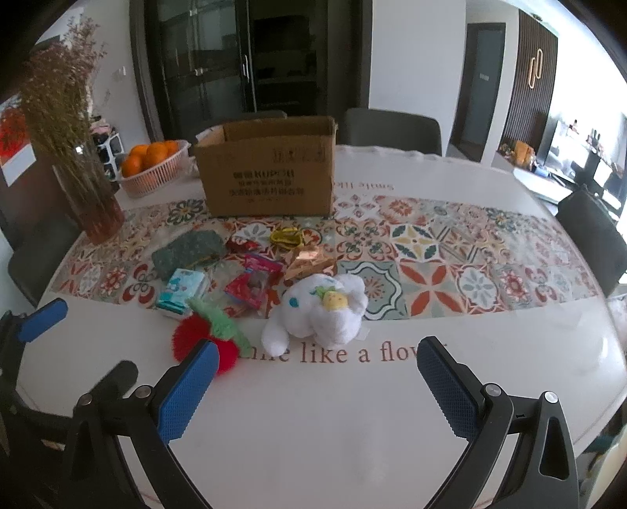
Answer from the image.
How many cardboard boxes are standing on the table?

There is one cardboard box on the table.

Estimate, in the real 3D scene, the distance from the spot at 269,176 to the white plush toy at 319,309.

24.3 centimeters

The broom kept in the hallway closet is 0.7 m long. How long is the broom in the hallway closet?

0.7 m

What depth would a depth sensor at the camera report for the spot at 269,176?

36.5 centimeters

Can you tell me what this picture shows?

A robot's black and blue grippers reach over a white dining table holding a cardboard box, a basket of orange fruit, a vase of dried flowers, a white plush toy and other small items on a patterned runner design.

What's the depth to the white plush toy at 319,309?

23.8 centimeters

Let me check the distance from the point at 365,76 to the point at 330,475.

162.8 centimeters

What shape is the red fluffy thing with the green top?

Roughly round, like a ball

